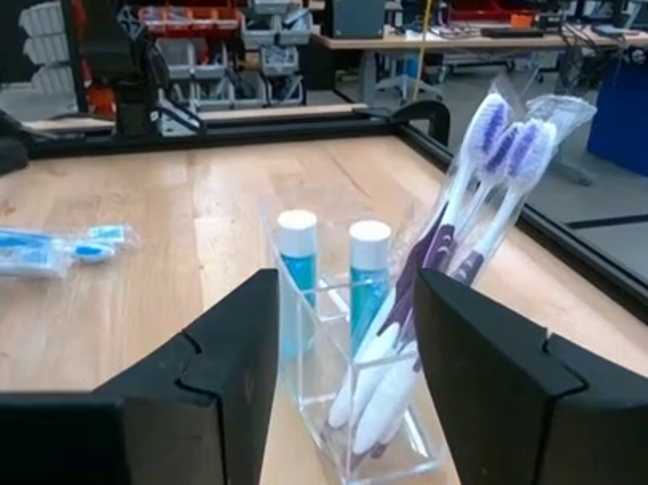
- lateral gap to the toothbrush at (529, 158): right 8 centimeters
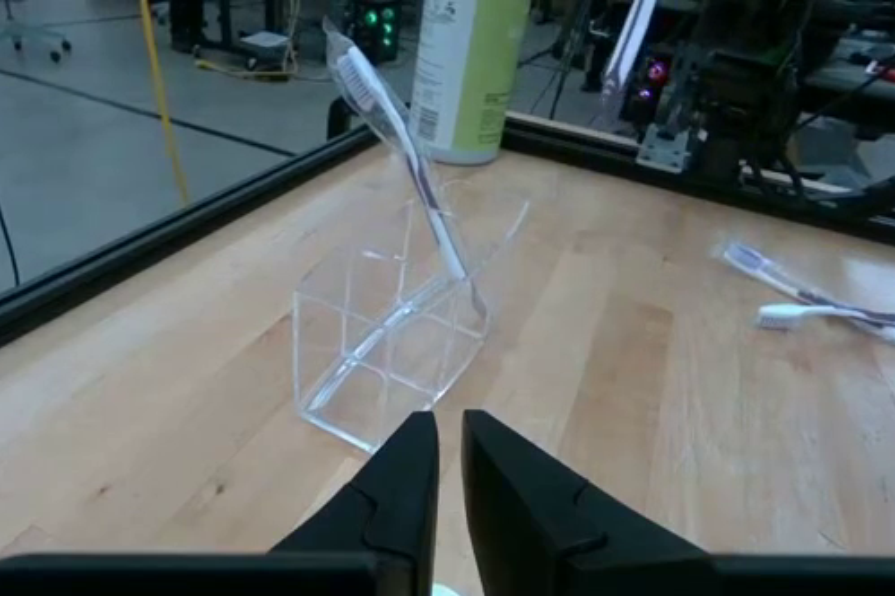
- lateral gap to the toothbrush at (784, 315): right 29 centimeters
